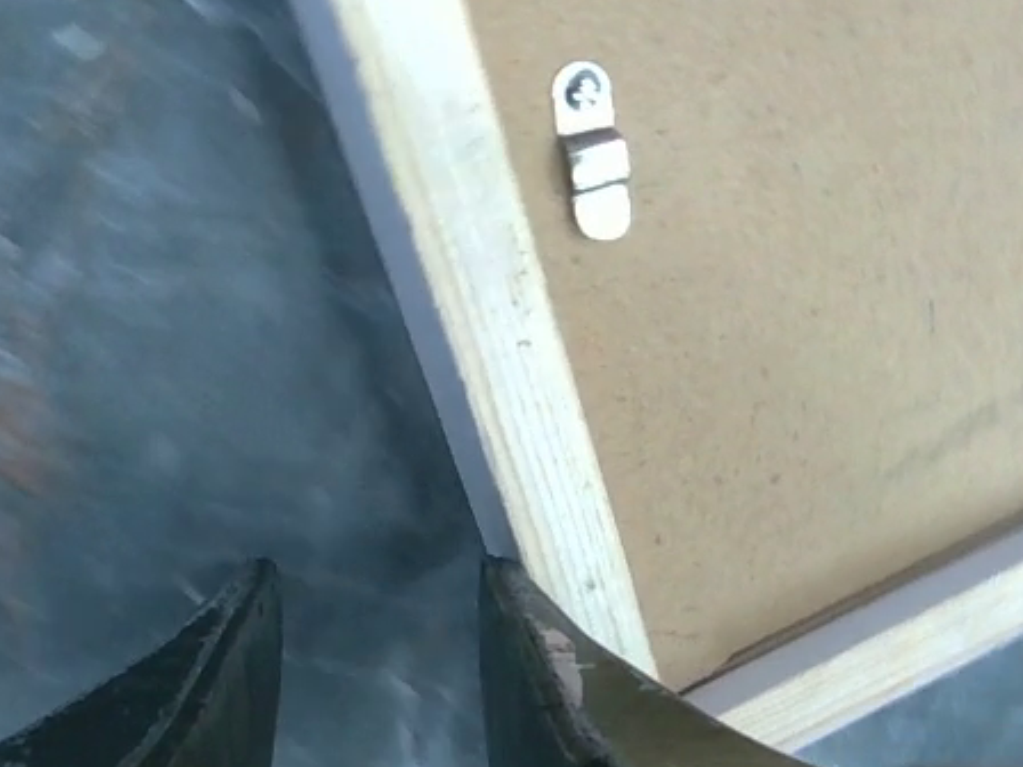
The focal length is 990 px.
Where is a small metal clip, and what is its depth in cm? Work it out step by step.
Position in the image: (578, 94)
Endpoints: (576, 61), (613, 238)
Span in the image = √((613 - 576)² + (238 - 61)²) = 181 px
Real span ≈ 2.5 cm
Depth = focal length × real span / span in the image = 990 × 2.5 / 181 = 13.7 cm
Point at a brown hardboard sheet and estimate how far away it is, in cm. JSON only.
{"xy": [983, 112], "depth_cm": 15.7}
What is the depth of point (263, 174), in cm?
13.3
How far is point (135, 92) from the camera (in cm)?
12.6
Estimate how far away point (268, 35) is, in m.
0.128
